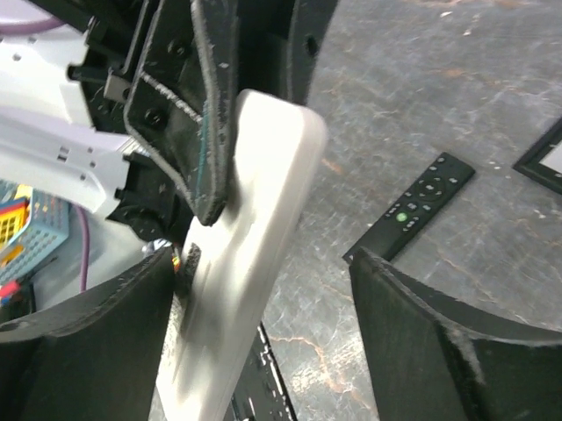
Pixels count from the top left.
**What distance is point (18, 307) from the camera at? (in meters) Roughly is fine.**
0.69 meters

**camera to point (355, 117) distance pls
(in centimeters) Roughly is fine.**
48 centimeters

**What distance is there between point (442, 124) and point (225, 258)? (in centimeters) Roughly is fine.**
37 centimeters

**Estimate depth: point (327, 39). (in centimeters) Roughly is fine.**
57 centimeters

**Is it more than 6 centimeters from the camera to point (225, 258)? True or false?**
true

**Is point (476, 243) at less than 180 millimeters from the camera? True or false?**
false

